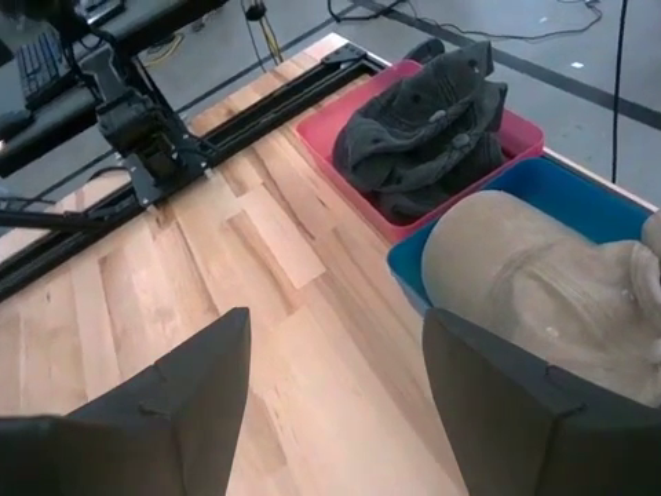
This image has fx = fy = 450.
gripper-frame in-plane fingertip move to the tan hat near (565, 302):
Right: 18.1 cm, then down: 9.1 cm
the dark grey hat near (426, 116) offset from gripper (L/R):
Right: 12.6 cm
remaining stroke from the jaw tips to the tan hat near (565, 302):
19.1 cm
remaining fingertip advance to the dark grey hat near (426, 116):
40.5 cm
